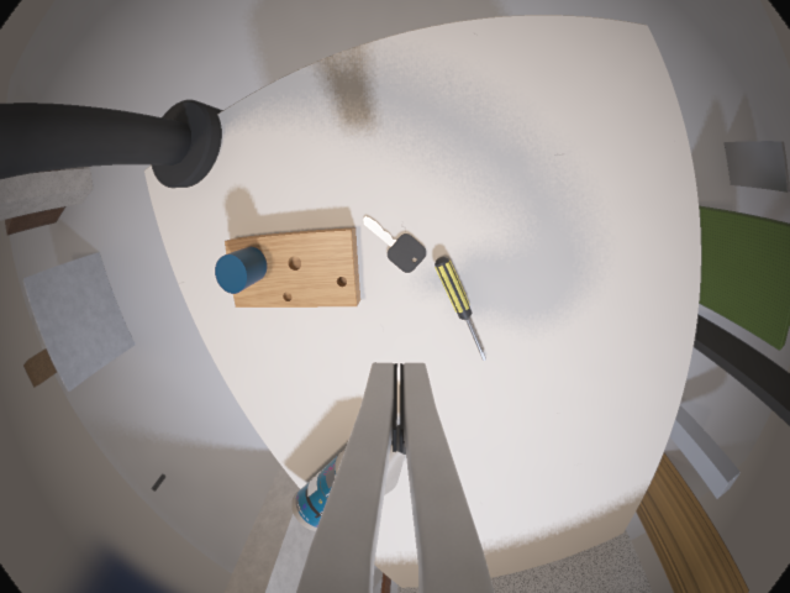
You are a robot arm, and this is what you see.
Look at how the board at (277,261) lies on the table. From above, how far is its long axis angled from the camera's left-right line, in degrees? 2 degrees.
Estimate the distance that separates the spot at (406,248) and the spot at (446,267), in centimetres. 3.6 cm.
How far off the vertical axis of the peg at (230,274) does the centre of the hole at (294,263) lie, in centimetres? 4.2 cm.
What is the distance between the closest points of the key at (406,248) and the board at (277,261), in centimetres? 0.8 cm.
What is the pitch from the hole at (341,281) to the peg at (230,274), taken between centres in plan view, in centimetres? 8.4 cm.
